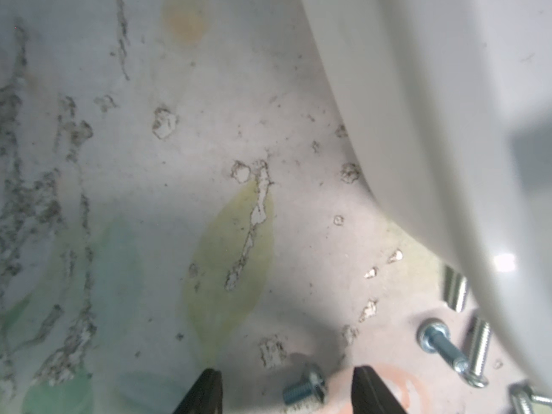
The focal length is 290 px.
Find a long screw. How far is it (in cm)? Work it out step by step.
Position in the image: (434, 332)
Endpoints: (424, 322), (458, 373)
Apparent span = √((458 - 424)² + (373 - 322)²) = 61 px
Physical span ≈ 2.2 cm
Depth = focal length × physical span / apparent span = 290 × 2.2 / 61 = 10.5 cm
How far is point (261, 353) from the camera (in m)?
0.099
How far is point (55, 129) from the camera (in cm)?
8.0
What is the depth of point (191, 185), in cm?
8.7
